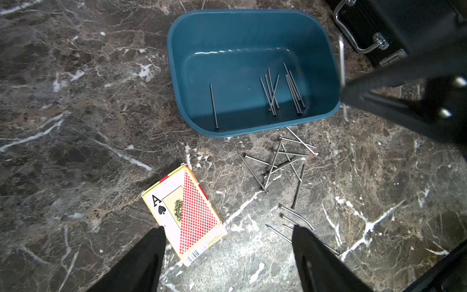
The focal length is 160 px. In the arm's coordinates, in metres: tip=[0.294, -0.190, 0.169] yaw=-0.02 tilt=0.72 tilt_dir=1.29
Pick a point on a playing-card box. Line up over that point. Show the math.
Playing-card box: pixel (177, 202)
Where the gripper would land: (208, 204)
Gap right in the picture ≈ -0.040 m
Gap up in the picture ≈ 0.003 m
Picture right, in the arm's axes = (cos(yaw), sin(yaw)) = (cos(-0.02), sin(-0.02)) = (1.000, -0.020)
Picture up, in the arm's axes = (-sin(yaw), cos(yaw)) = (0.020, 1.000)
Move = gap right × picture right + gap up × picture up = -0.040 × (1.000, -0.020) + 0.003 × (0.020, 1.000) = (-0.040, 0.004) m
Target = tip + move = (0.294, -0.190) + (-0.040, 0.004) = (0.254, -0.186) m
Distance to move = √((-0.040)² + 0.004²) = 0.040 m
Lined up before the move (within 0.02 m)? 0.040 ≥ 0.02, so no
